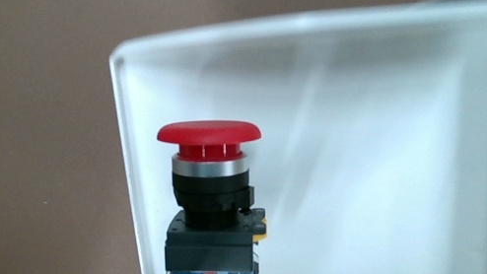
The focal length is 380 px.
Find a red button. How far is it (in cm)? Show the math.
Pixel: (206, 141)
Endpoints: (162, 140), (247, 140)
Size in pixels = 247 − 162 = 85 px
True size ≈ 3.2 cm
Depth = focal length × true size / size in pixels = 380 × 3.2 / 85 = 14.3 cm
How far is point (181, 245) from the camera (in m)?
0.142
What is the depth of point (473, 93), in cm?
29.4
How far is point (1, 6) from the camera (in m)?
0.303
